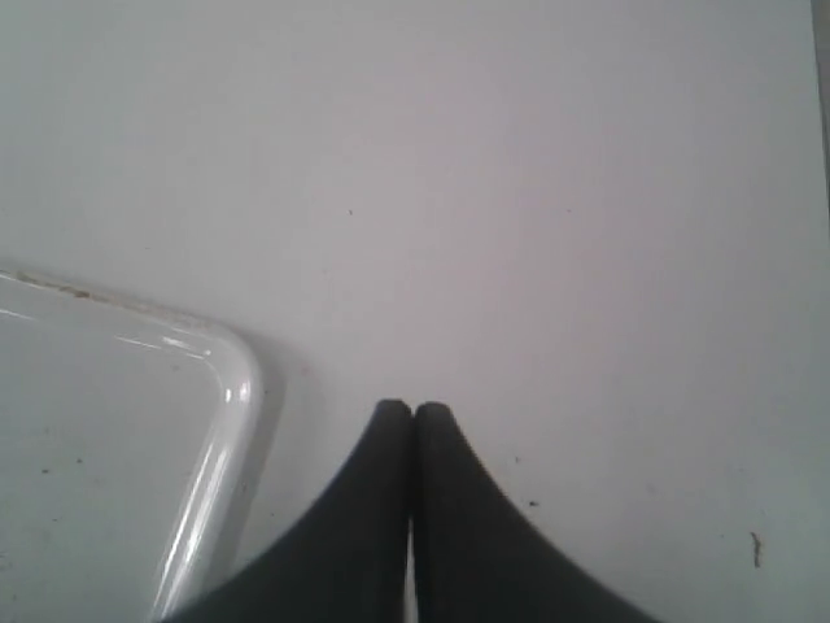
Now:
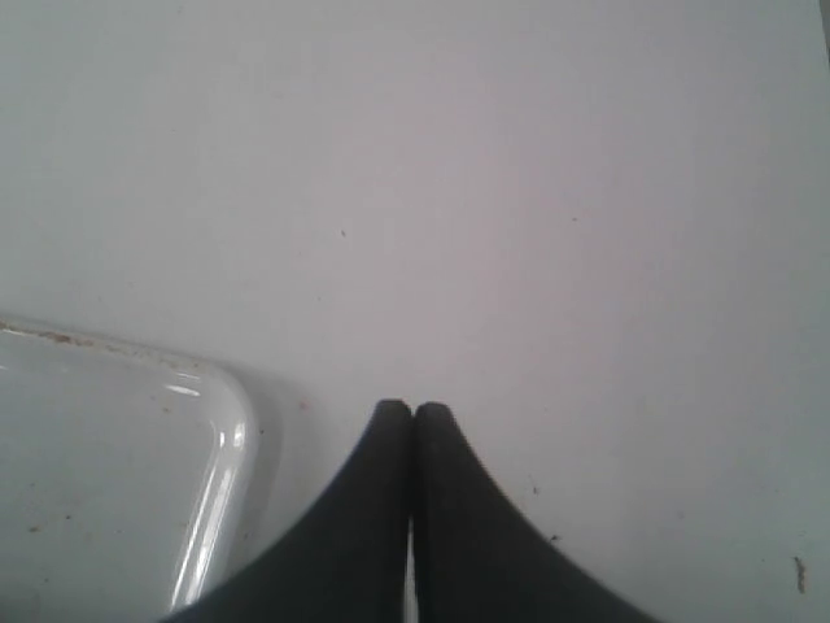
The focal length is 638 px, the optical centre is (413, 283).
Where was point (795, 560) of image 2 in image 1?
[752, 534]
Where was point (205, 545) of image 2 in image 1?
[207, 495]
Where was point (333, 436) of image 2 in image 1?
[332, 401]
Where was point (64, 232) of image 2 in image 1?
[84, 194]
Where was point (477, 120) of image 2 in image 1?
[483, 112]
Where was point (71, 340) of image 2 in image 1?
[90, 296]
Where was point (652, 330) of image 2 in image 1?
[636, 320]
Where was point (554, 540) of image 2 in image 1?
[533, 508]
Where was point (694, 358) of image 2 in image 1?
[673, 349]
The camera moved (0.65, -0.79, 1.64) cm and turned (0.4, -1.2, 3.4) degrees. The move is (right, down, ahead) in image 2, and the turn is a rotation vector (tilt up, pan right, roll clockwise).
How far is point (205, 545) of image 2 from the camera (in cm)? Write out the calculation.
Same point in image 1: (207, 495)
Lens distortion: small
Without the rotation = (207, 495) rotated by (-0.4, 1.2, -3.4) degrees = (234, 510)
Disparity in y = 510 − 545 = -35 px
Pixels from centre = 510 − 283 = 227 px
Depth = (focal length × move down − pixels from centre × move ahead) / disparity = (638 × (-0.79) − 227 × 1.64) / (-35) = (-504.02 − 372.28) / (-35) = -876.3 / (-35) = 25.0 cm
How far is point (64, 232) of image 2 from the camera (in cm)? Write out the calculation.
Same point in image 1: (84, 194)
Lens distortion: small
Without the rotation = (84, 194) rotated by (-0.4, 1.2, -3.4) degrees = (97, 218)
Disparity in x = 97 − 64 = 33 px
Pixels from centre = 97 − 413 = -316 px
Depth = (focal length × move right − pixels from centre × move ahead) / disparity = (638 × 0.65 − (-316) × 1.64) / 33 = (414.7 − (-518.24)) / 33 = 932.94 / 33 = 28.3 cm
